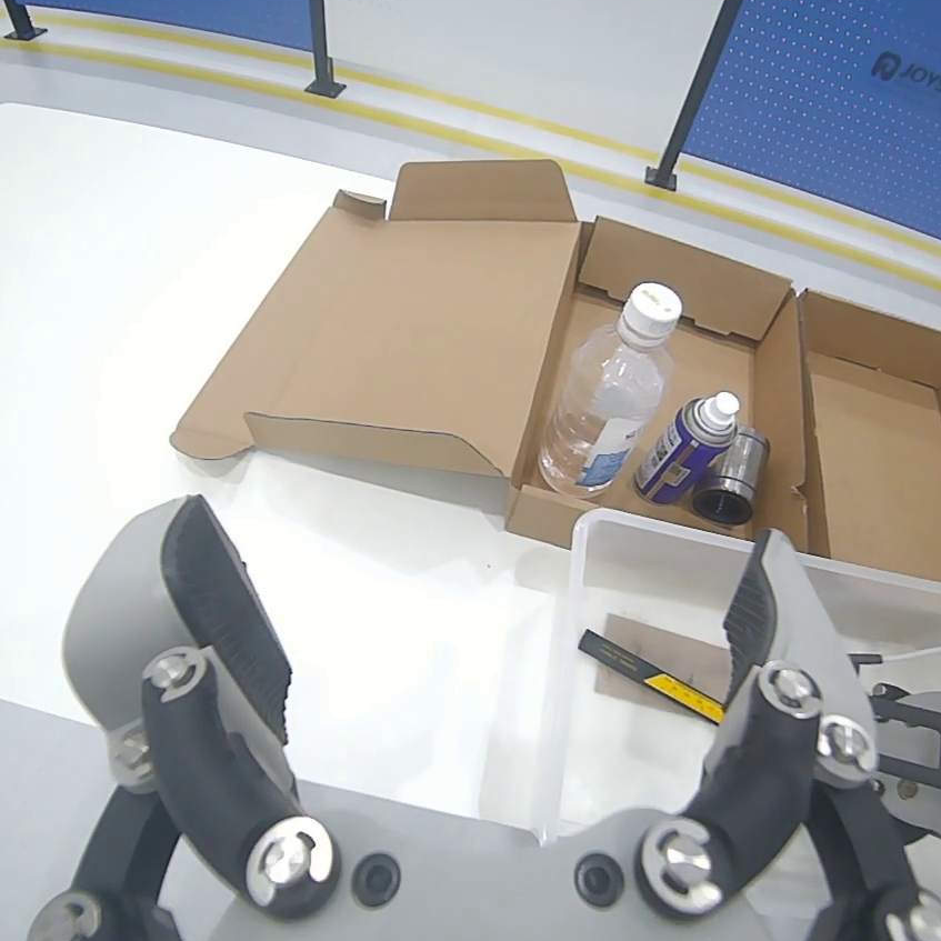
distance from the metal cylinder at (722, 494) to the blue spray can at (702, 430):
3 inches.
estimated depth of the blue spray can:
14 inches.
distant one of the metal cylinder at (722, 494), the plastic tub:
The metal cylinder.
